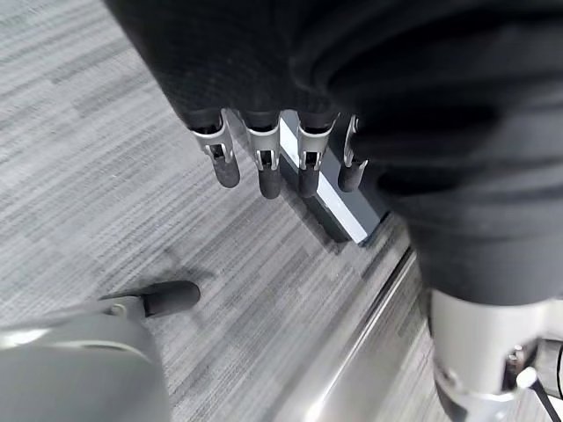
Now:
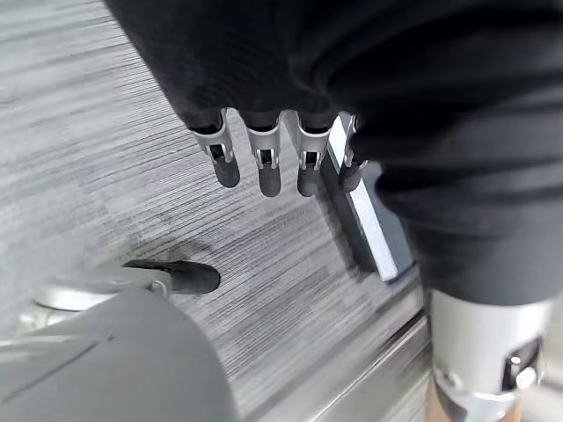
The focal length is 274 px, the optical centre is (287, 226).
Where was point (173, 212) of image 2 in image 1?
[131, 237]
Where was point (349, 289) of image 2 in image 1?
[330, 263]
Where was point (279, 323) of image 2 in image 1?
[271, 315]
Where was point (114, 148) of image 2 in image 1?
[51, 189]
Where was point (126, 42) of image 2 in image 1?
[33, 81]
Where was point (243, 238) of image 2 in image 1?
[211, 243]
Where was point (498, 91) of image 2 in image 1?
on the gripper
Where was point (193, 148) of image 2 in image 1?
[133, 168]
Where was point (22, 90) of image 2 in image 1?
out of view
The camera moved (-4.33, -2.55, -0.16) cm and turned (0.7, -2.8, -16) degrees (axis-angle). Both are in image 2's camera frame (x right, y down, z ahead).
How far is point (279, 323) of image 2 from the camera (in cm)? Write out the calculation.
Same point in image 1: (271, 315)
Lens distortion: small
Corrected for the turn = (271, 315) rotated by (-0.7, 2.8, 16) degrees = (260, 312)
Parallax in x = 260 - 279 = -19 px
Pixels from centre = 260 - 287 = -27 px
Depth = (focal length · move right - pixels from centre · move ahead) / parallax = (274 · (-4.33) - (-27) · (-0.16)) / (-19) = (-1186.42 - 4.32) / (-19) = -1190.74 / (-19) = 62.7 cm
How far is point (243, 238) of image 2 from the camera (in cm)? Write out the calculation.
Same point in image 1: (211, 243)
Lens distortion: small
Corrected for the turn = (211, 243) rotated by (-0.7, 2.8, 16) degrees = (223, 227)
Parallax in x = 223 - 243 = -20 px
Pixels from centre = 223 - 287 = -64 px
Depth = (focal length · move right - pixels from centre · move ahead) / parallax = (274 · (-4.33) - (-64) · (-0.16)) / (-20) = (-1186.42 - 10.24) / (-20) = -1196.66 / (-20) = 59.8 cm
